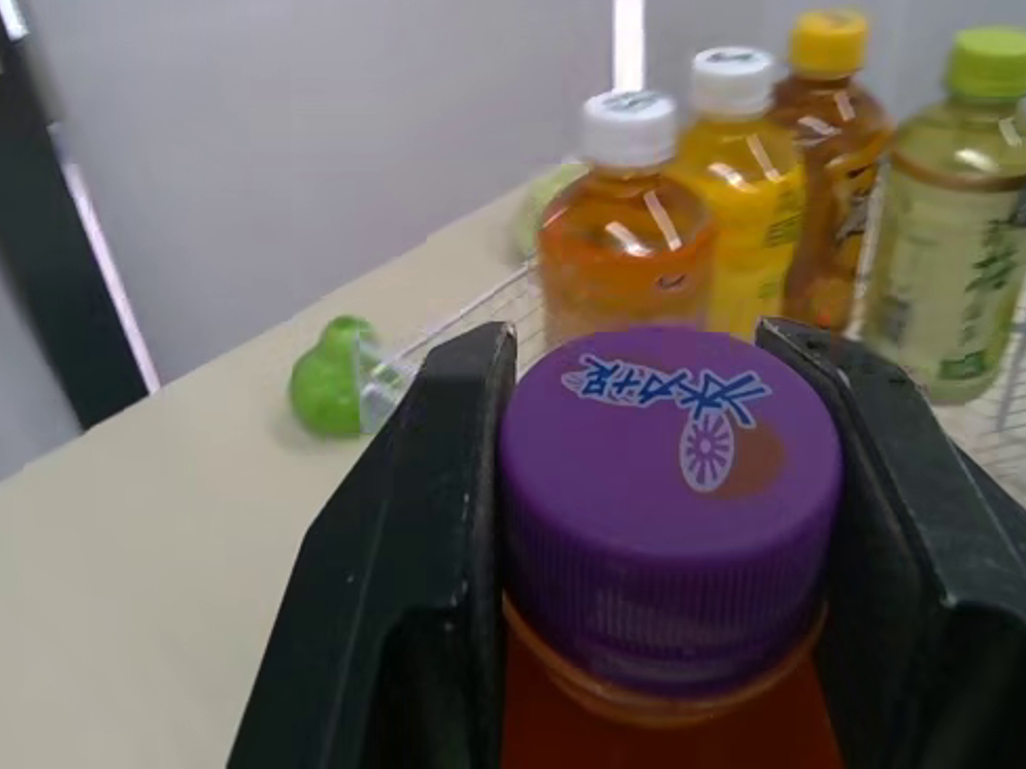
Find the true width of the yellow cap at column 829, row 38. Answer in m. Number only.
0.03
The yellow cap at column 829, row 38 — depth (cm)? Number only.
32
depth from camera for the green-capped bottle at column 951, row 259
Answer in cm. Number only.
31
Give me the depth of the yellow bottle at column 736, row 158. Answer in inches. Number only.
12
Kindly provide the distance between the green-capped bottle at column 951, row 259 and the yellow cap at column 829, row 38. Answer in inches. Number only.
4
